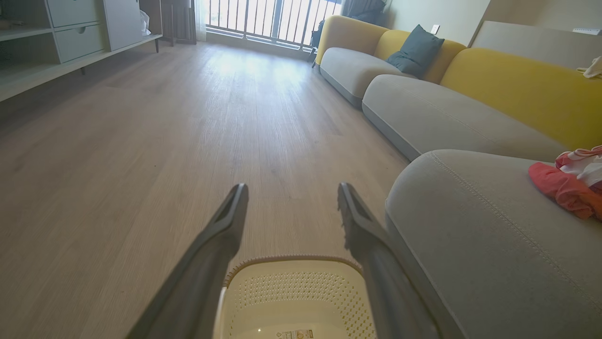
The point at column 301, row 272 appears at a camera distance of 0.494 m.
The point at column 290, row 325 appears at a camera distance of 0.491 m.
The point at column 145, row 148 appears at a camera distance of 0.927 m.
